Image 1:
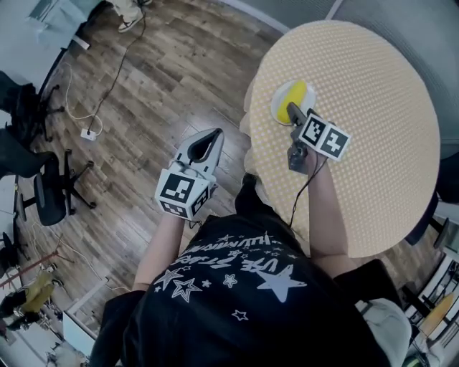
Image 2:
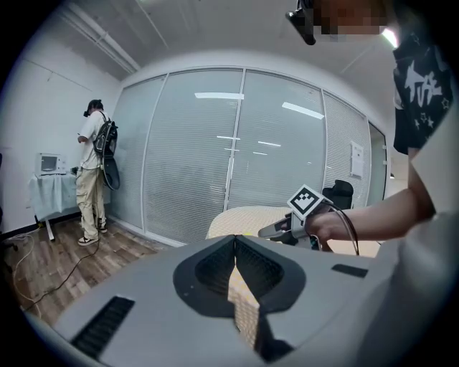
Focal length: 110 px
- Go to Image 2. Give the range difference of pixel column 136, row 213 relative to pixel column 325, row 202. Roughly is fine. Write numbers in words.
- One hundred one centimetres
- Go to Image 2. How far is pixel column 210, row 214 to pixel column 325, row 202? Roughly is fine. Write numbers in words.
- One hundred nine centimetres
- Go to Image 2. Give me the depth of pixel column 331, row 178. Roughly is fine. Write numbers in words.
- One hundred five centimetres
